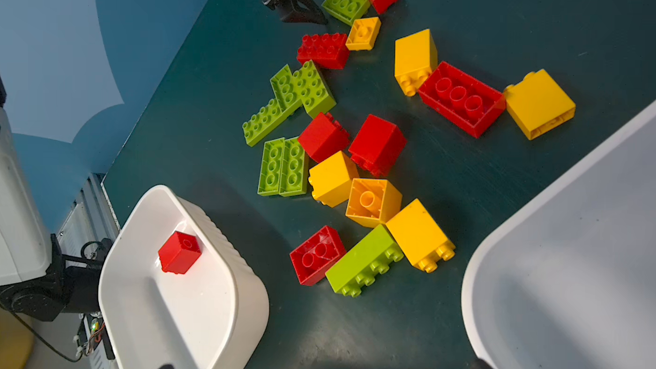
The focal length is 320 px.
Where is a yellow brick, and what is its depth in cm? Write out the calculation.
Pixel: (539, 105)
Opposite edges: (523, 79), (554, 127)
Size in the image = √((554 - 523)² + (127 - 79)²) = 57 px
Real size ≈ 4.1 cm
Depth = focal length · real size / size in the image = 320 · 4.1 / 57 = 23.0 cm
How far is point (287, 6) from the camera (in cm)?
33.5
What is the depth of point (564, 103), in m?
0.224
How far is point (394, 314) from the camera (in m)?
0.260
